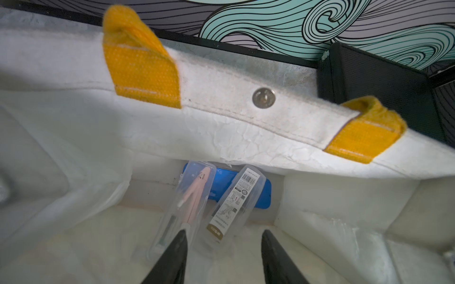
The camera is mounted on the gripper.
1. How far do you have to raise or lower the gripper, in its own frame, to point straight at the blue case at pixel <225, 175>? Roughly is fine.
3 inches down
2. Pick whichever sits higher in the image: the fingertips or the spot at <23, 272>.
The fingertips
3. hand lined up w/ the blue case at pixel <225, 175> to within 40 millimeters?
No
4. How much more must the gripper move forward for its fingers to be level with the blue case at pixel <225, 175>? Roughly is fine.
6 inches
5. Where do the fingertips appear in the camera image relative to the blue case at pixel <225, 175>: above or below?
Below
